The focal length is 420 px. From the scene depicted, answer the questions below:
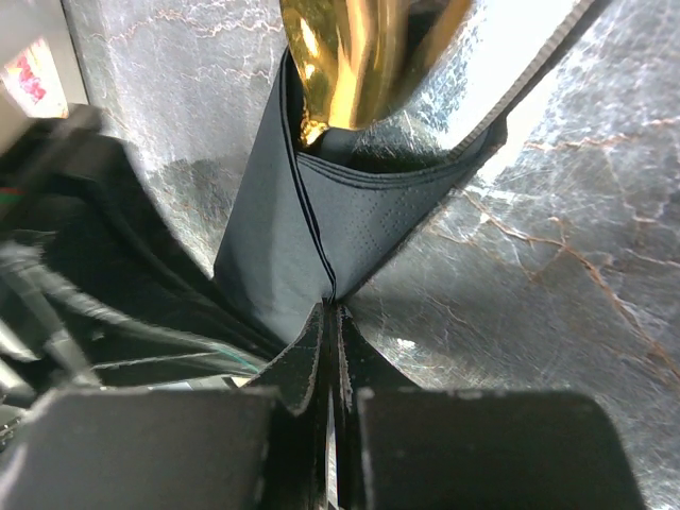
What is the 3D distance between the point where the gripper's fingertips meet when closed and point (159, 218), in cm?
7.2

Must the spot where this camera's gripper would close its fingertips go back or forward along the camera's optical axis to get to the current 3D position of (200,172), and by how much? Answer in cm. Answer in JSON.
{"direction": "forward", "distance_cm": 4.2}

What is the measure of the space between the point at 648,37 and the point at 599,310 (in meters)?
0.048

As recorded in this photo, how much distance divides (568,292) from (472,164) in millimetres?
33

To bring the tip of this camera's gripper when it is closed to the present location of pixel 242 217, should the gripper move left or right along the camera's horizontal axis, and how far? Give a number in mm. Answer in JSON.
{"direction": "left", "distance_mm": 34}

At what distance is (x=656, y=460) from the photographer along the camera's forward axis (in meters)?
0.085

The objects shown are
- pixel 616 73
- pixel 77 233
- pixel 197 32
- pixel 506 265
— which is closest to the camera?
pixel 616 73

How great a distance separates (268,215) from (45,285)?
6.9cm

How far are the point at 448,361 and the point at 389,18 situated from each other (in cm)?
8.9

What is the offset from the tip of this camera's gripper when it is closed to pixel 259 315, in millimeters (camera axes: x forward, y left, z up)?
(30, 32, -5)

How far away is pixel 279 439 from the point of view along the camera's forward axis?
1.59 inches

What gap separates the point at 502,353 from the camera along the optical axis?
104 mm

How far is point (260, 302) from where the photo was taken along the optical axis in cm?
17.5

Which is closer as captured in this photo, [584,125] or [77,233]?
[584,125]

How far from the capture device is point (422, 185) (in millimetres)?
96

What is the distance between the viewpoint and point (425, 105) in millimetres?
88

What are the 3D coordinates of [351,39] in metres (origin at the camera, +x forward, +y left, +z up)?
(0.081, -0.003, 0.043)

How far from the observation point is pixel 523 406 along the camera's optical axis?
0.109 feet

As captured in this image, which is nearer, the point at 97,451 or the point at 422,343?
the point at 97,451

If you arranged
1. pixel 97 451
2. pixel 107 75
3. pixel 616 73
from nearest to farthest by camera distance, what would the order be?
pixel 97 451 → pixel 616 73 → pixel 107 75

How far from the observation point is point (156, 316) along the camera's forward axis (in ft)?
0.483

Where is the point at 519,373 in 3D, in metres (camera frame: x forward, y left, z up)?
(0.102, -0.045, -0.029)

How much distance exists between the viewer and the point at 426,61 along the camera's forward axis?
0.083 m

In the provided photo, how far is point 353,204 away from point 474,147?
0.038m

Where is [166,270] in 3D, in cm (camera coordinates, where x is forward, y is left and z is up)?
(15.3, 6.4, -0.5)

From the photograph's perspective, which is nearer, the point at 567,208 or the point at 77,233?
the point at 567,208
